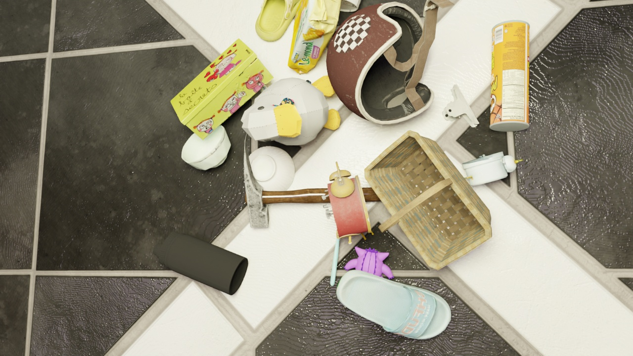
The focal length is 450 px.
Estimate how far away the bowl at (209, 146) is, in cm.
103.9
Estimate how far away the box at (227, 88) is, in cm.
102.8
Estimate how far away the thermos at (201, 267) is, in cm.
100.5
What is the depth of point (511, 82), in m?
0.91
